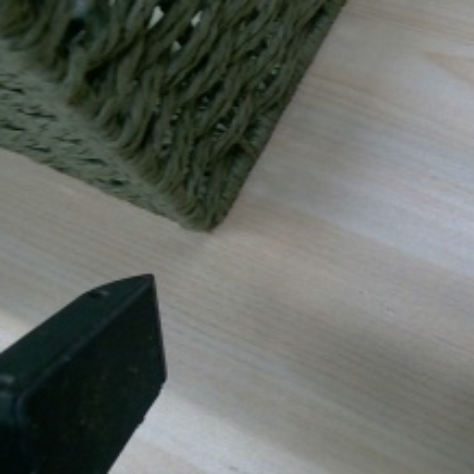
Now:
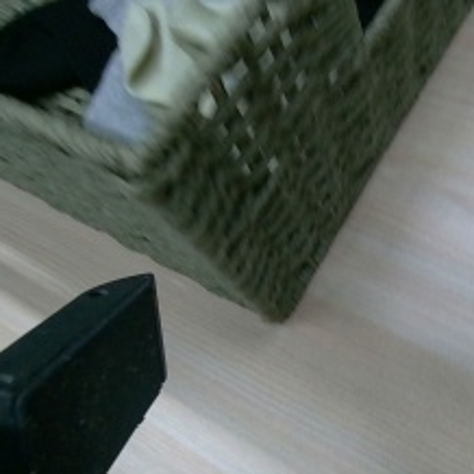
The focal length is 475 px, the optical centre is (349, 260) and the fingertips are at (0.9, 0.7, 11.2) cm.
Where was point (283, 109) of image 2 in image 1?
out of view
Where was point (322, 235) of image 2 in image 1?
[262, 113]
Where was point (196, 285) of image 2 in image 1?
[95, 192]
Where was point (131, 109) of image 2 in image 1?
out of view
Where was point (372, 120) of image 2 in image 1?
out of view
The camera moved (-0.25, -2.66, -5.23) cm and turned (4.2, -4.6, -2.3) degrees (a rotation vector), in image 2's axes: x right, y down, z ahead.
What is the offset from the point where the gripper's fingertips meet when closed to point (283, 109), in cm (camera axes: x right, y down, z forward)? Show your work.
Same point in image 1: out of view, so can't triangulate
Depth ≈ 13.9 cm
Right of the camera = (x - centre x) * depth / focal length = (283 - 349) * 13.9 / 475 = -1.9 cm
Down from the camera = (y - centre y) * depth / focal length = (109 - 260) * 13.9 / 475 = -4.4 cm
From the fingertips = (right, down, depth) - fingertips = (-1.9, -4.4, 13.9) - (0.9, 0.7, 11.2) = (-2.8, -5.1, 2.7) cm
Would the fingertips close on that exact spot? no
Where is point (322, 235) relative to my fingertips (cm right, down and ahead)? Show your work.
Same point in image 1: (262, 113)
Lens distortion: small
Without the rotation = (262, 113) rotated by (-4.2, 4.6, 2.3) degrees = (307, 149)
Disparity in y = 149 - 235 = -86 px
Pixels from centre = 149 - 260 = -111 px
Depth = (focal length * move down - pixels from centre * move ahead) / disparity = (475 * (-2.66) - (-111) * (-5.23)) / (-86) = (-1263.5 - 580.53) / (-86) = -1844.03 / (-86) = 21.4 cm
Right of the camera = (x - centre x) * depth / focal length = (322 - 349) * 21.4 / 475 = -1.2 cm
Down from the camera = (y - centre y) * depth / focal length = (235 - 260) * 21.4 / 475 = -1.1 cm
From the fingertips = (right, down, depth) - fingertips = (-1.2, -1.1, 21.4) - (0.9, 0.7, 11.2) = (-2.1, -1.8, 10.2) cm
Would the fingertips close on that exact spot? no
